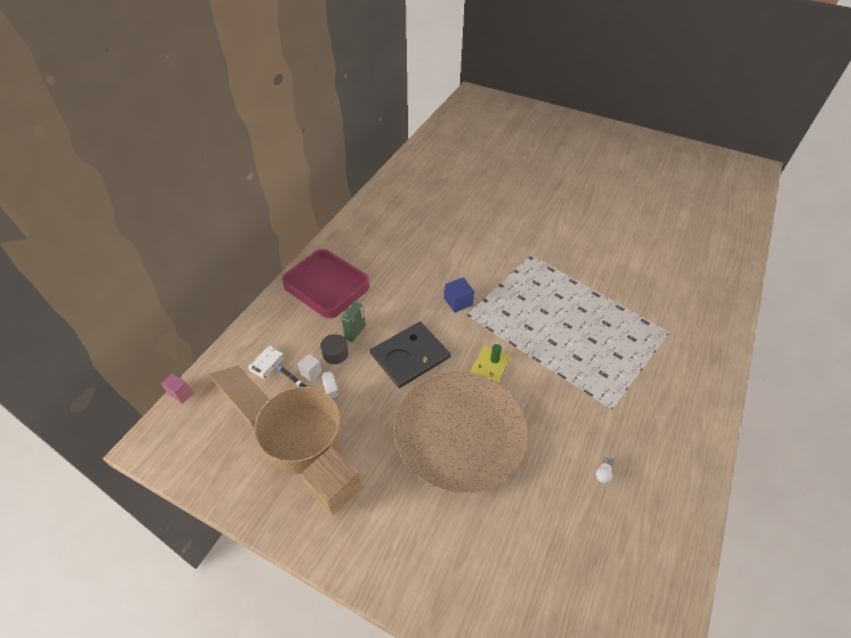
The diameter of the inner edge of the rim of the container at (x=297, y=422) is 11.8 cm.
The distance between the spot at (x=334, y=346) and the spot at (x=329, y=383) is 6.5 cm.
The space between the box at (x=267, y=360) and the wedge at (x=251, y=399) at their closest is 0.7 cm.
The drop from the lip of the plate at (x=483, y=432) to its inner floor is 1.9 cm.
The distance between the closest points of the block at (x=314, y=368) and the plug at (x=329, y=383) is 0.8 cm.
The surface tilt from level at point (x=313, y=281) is 0°.
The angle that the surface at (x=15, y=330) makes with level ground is 90°.
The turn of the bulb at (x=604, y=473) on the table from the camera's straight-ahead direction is 26°.
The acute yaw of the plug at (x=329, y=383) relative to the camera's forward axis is 20°.
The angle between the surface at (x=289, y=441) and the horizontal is 0°.
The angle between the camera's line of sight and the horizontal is 51°.
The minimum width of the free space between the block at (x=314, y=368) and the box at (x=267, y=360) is 4.5 cm.
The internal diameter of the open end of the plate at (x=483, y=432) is 19.9 cm.
